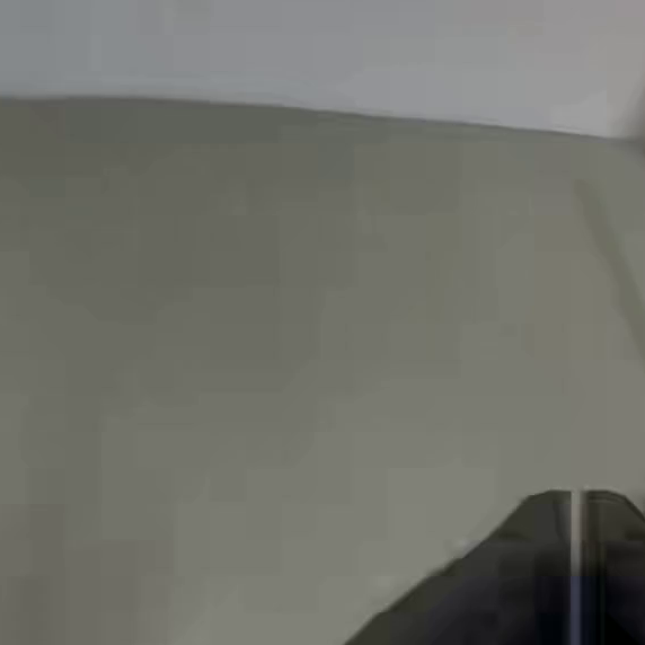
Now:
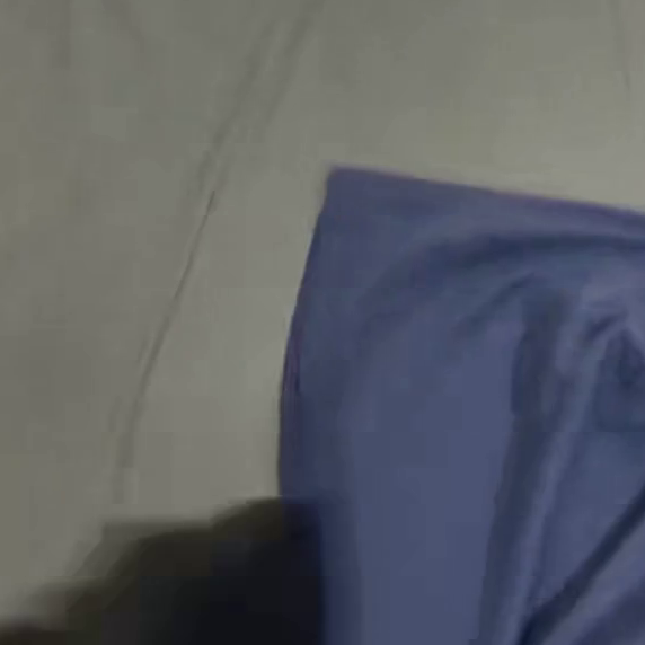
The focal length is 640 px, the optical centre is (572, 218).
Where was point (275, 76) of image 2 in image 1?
[106, 386]
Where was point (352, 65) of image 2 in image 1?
[175, 371]
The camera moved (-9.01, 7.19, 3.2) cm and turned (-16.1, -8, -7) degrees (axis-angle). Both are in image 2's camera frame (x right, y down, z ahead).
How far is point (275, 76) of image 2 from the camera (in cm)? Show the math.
Match in image 1: (106, 386)
Lens distortion: too large to triangulate
Depth by eye ≈ 43.3 cm
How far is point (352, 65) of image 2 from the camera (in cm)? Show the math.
Match in image 1: (175, 371)
Lens distortion: too large to triangulate
Depth by eye ≈ 46.5 cm
